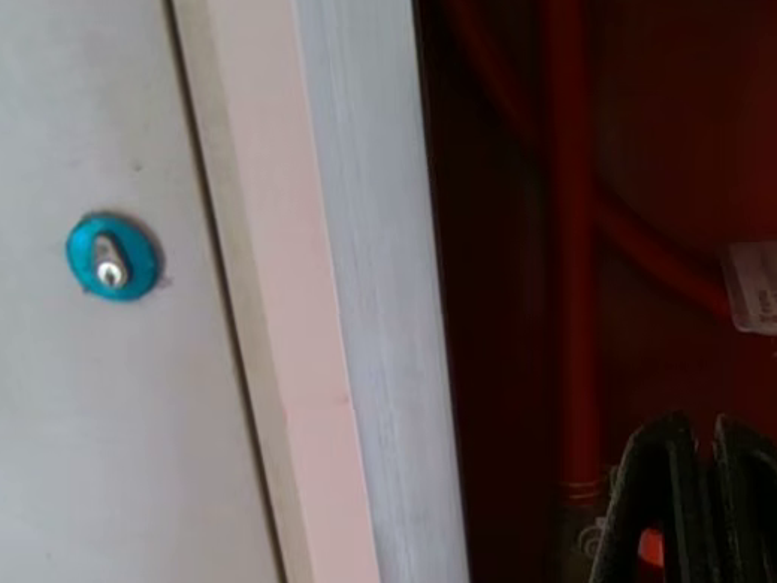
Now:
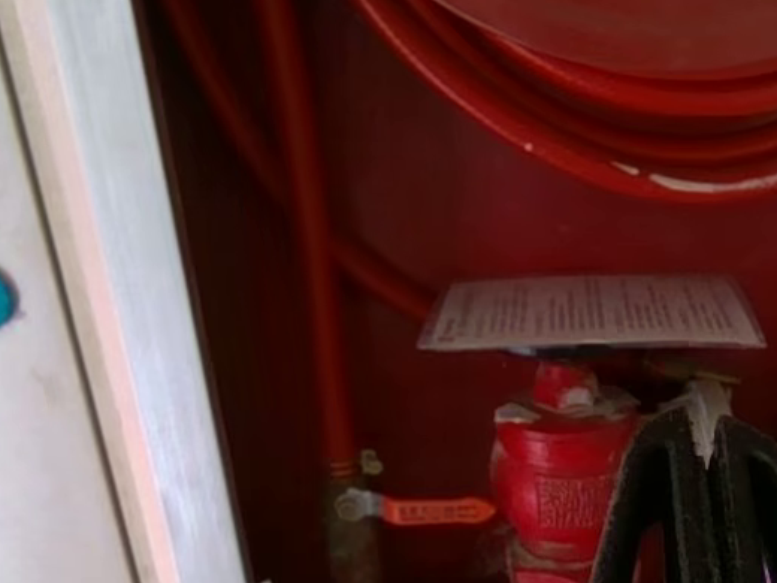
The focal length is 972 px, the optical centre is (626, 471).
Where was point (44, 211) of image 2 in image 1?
[199, 149]
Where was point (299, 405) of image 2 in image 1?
[520, 403]
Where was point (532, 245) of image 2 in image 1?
out of view
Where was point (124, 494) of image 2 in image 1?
[281, 504]
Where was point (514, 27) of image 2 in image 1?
out of view
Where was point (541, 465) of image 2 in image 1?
out of view
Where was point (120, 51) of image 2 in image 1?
out of view
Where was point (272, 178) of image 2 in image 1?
[514, 96]
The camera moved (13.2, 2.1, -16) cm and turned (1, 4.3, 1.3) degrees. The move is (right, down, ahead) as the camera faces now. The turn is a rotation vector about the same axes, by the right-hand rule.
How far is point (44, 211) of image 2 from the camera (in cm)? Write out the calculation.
In image 1: (199, 149)
Lens distortion: too large to triangulate
Estimated depth ≈ 67.8 cm
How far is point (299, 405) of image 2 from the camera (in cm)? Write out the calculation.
In image 1: (520, 403)
Lens distortion: small
Without the rotation = (520, 403) rotated by (-1, -4.3, -1.3) degrees = (444, 423)
Shift in x = 444 - 299 = 145 px
Pixels from centre = 444 - 626 = -182 px
Depth = (focal length · move right - pixels from centre · move ahead) / shift = (972 · 13.2 - (-182) · (-16)) / 145 = (12830.4 - 2912) / 145 = 9918.4 / 145 = 68.4 cm
